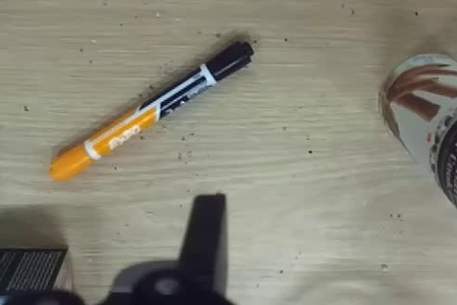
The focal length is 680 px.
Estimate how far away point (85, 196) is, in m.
0.474
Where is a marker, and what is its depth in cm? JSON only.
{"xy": [78, 158], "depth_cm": 44.9}
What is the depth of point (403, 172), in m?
0.490
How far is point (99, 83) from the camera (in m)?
0.451
